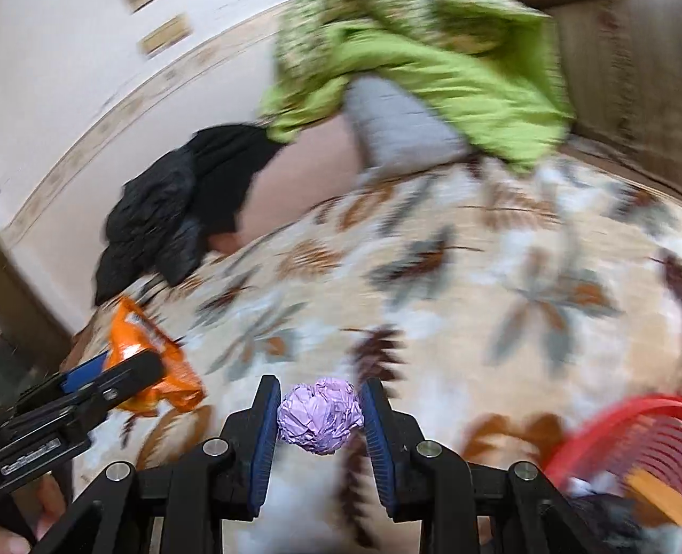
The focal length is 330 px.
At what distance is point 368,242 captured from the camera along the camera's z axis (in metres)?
0.52

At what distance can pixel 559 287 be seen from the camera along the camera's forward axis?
28.3cm

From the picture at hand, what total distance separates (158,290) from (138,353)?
708mm

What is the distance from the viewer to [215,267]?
75.6cm

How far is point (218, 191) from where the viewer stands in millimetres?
789

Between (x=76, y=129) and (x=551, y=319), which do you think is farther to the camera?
(x=76, y=129)

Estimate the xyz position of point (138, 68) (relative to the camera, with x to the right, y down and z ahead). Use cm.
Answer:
(-64.8, -71.5, 77.3)

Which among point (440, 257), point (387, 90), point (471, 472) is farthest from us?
point (387, 90)

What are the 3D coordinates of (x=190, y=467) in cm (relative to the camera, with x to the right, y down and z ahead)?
(-3.5, 4.5, 6.3)

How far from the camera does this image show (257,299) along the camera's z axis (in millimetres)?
525

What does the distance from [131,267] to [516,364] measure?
91.5cm

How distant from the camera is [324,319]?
41.8 cm

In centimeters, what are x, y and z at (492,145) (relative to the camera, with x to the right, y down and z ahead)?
(29.2, -25.6, 54.8)

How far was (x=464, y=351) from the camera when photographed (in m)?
0.28

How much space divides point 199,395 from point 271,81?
1.03m

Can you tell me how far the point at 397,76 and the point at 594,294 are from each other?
0.61 meters

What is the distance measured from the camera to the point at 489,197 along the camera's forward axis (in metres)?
0.48

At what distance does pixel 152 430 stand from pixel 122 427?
0.09 m

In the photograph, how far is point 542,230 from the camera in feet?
1.18

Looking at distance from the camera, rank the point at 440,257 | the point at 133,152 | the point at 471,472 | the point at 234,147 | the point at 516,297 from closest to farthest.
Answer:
1. the point at 471,472
2. the point at 516,297
3. the point at 440,257
4. the point at 234,147
5. the point at 133,152

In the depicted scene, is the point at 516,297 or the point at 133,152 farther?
the point at 133,152

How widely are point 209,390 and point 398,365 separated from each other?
254mm

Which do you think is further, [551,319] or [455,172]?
[455,172]
